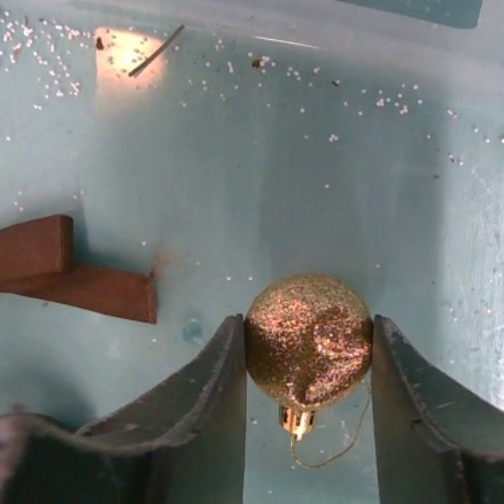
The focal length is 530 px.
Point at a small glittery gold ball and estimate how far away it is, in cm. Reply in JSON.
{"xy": [308, 327], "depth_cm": 13.4}
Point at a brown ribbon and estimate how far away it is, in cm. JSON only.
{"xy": [26, 259], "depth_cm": 16.7}
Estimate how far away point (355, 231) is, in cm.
15.7
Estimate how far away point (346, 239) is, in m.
0.158
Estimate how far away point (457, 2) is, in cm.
13.5
